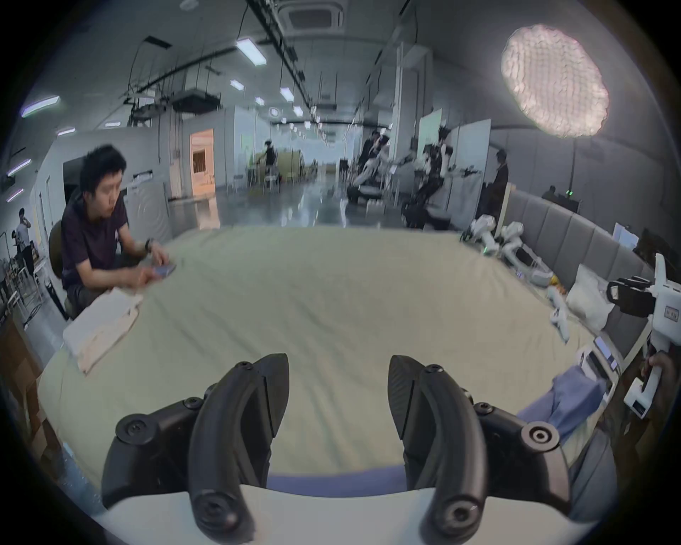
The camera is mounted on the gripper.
The surface at x=254, y=374 appears at a camera distance of 72 millimeters.
The distance between the lens and the surface at x=310, y=425 is 226 millimeters.
The surface at x=208, y=181 is at a depth of 5370 millimeters.
The image puts the surface at x=257, y=358 at a depth of 315 millimeters.
From where the picture was taken, the surface at x=285, y=113 is about 5275 millimeters away.
distance from the surface at x=285, y=113 to the surface at x=310, y=425 is roughly 7821 millimeters
